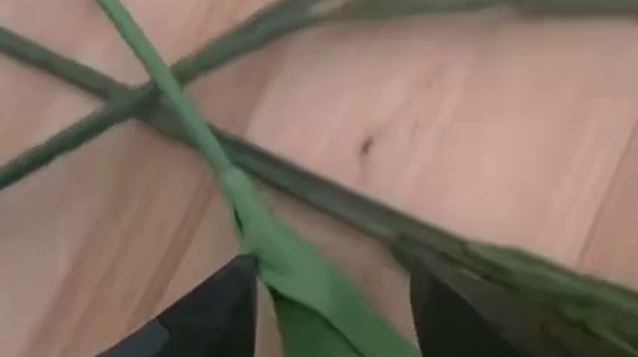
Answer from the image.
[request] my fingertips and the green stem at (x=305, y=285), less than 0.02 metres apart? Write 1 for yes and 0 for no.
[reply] 1
